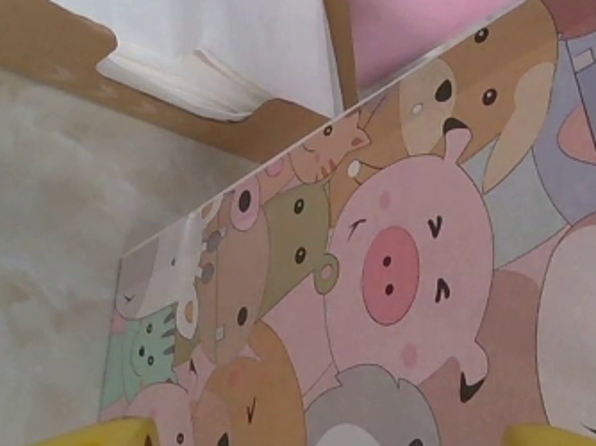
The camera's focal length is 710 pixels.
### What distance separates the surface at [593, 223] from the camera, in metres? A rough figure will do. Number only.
0.14

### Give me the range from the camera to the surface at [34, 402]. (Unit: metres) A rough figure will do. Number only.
0.27

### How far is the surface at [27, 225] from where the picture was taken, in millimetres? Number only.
288

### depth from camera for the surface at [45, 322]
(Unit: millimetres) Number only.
280

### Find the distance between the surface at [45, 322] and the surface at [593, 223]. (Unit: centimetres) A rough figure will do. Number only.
21

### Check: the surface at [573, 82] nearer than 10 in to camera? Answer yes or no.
Yes.

